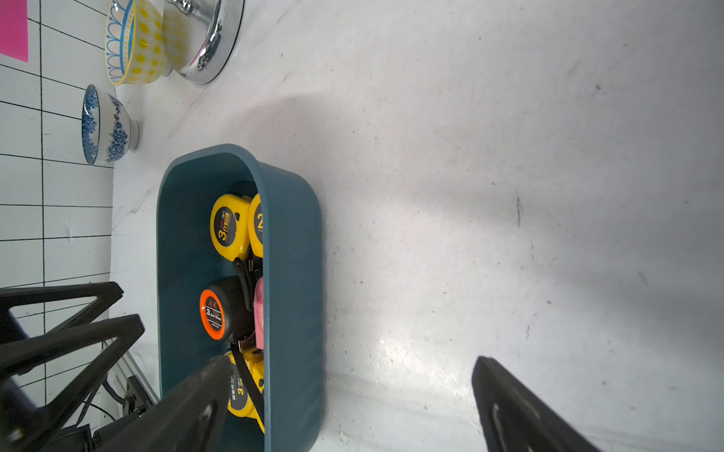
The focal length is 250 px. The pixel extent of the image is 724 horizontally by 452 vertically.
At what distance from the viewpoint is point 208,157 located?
0.186 meters

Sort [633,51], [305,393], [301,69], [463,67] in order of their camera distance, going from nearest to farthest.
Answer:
1. [633,51]
2. [463,67]
3. [305,393]
4. [301,69]

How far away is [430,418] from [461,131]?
0.166 meters

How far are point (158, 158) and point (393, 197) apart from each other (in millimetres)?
407

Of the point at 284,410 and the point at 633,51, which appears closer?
the point at 633,51

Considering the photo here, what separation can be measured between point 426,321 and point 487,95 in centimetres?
12.7

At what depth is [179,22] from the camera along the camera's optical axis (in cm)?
29.0

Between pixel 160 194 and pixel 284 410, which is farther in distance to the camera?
pixel 160 194

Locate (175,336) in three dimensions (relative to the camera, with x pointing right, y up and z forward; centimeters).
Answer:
(-18.8, -10.4, 24.8)

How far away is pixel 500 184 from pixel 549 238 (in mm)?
34

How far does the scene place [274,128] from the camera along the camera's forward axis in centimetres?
23.7

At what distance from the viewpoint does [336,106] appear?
19.8 centimetres

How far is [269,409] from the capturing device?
0.496 feet

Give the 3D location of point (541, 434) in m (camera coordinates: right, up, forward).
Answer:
(0.045, -0.049, 0.066)

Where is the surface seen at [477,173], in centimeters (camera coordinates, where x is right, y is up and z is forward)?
(6.5, 2.7, 14.6)

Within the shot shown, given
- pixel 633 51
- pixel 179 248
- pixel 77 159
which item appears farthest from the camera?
pixel 77 159

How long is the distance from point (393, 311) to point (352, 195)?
8.2cm

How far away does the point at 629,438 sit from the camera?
4.56 inches

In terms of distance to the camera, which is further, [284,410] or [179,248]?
[179,248]

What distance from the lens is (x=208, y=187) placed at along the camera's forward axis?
0.788 ft

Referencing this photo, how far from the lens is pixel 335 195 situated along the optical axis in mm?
199

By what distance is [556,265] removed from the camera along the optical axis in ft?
0.419

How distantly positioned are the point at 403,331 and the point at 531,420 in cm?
10.5
